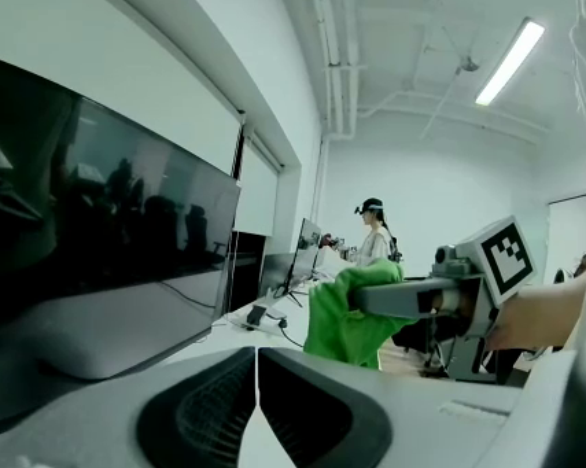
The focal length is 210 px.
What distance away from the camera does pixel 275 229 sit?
1854mm

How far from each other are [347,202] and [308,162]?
3.531ft

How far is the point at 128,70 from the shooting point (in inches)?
15.50

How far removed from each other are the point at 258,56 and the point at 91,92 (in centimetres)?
79.0

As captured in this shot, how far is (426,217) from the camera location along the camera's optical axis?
9.206 feet

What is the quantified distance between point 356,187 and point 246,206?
2.113m

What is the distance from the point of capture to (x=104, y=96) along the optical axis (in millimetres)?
352

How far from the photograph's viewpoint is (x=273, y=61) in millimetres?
1012

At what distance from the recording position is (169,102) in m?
0.571

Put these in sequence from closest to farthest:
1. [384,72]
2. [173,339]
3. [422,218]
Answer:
[173,339], [384,72], [422,218]

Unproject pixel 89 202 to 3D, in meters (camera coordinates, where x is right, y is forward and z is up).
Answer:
(-0.208, 0.153, 0.037)

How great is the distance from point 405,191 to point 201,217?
10.343ft

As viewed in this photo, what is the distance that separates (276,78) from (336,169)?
2110mm

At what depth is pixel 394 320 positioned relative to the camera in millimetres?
209

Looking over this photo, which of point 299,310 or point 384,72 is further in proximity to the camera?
point 384,72

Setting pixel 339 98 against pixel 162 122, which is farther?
pixel 339 98

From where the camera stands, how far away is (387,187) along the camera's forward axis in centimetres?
291.7

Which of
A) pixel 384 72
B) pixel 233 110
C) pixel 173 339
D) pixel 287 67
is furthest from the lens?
pixel 384 72

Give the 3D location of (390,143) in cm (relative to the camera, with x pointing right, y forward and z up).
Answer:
(148.4, 294.3, 135.5)

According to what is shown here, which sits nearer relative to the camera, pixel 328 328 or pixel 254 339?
pixel 328 328

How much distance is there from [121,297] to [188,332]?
20.3 cm

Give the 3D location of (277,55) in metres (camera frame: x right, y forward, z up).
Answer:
(-0.052, 1.062, 1.095)

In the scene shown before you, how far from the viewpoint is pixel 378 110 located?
2.995 meters
